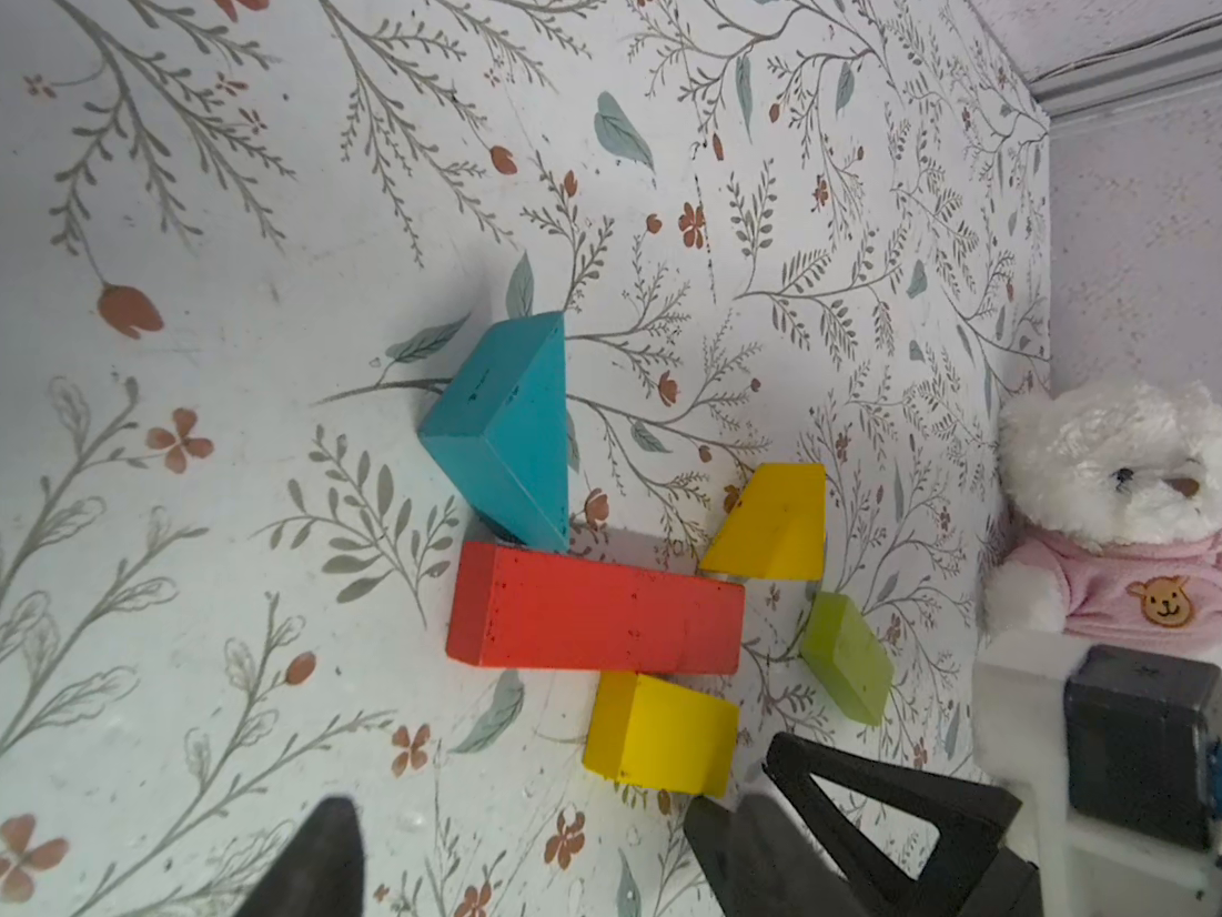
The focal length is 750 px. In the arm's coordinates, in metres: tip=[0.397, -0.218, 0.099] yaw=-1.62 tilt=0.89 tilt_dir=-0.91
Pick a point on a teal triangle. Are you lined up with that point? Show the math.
Teal triangle: pixel (504, 421)
Going straight down, the gripper lands at: (259, 678)
Gap right in the picture: about 0.043 m
Gap up in the picture: about 0.053 m
Picture right, in the arm's axes = (cos(yaw), sin(yaw)) = (cos(-1.62), sin(-1.62)) = (-0.049, -0.999)
Picture up, in the arm's axes = (-sin(yaw), cos(yaw)) = (0.999, -0.049)
Move = gap right * picture right + gap up * picture up = 0.043 * (-0.049, -0.999) + 0.053 * (0.999, -0.049) = (0.051, -0.046) m
Goal = tip + move = (0.397, -0.218) + (0.051, -0.046) = (0.448, -0.264) m
Distance to move = sqrt(0.051^2 + (-0.046)^2) = 0.069 m
Lined up (within 0.02 m)? 0.069 >= 0.02, so no
